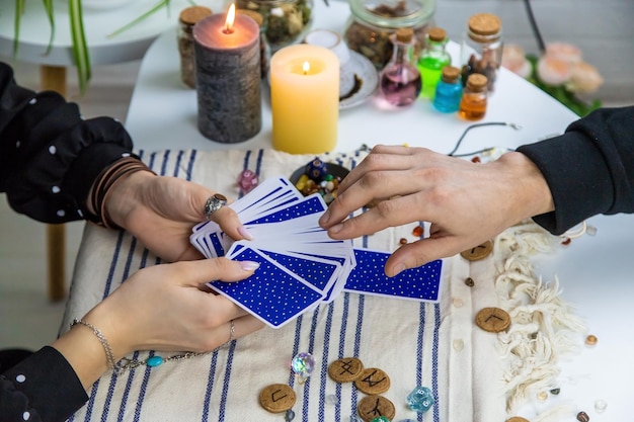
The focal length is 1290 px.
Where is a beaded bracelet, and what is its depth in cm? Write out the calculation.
Location: (150, 360)
Edges: (71, 326), (229, 342)
Span in the image = √((229 − 71)² + (342 − 326)²) = 159 px
True span ≈ 15.0 cm
Depth = focal length × true span / span in the image = 1290 × 15.0 / 159 = 121.7 cm
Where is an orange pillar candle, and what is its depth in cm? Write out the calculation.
Location: (305, 99)
Edges: (304, 45), (305, 153)
Span in the image = √((305 − 304)² + (153 − 45)²) = 108 px
True span ≈ 11.8 cm
Depth = focal length × true span / span in the image = 1290 × 11.8 / 108 = 140.9 cm
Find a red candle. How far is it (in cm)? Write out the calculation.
Location: (228, 77)
Edges: (231, 142), (232, 5)
Span in the image = √((232 − 231)² + (142 − 5)²) = 137 px
True span ≈ 14.9 cm
Depth = focal length × true span / span in the image = 1290 × 14.9 / 137 = 140.3 cm
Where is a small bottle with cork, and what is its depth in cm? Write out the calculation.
Location: (188, 41)
Edges: (185, 84), (191, 6)
Span in the image = √((191 − 185)² + (84 − 6)²) = 78 px
True span ≈ 9.1 cm
Depth = focal length × true span / span in the image = 1290 × 9.1 / 78 = 150.5 cm
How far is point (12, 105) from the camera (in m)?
1.41
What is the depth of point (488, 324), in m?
1.24
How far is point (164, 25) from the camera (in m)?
1.64
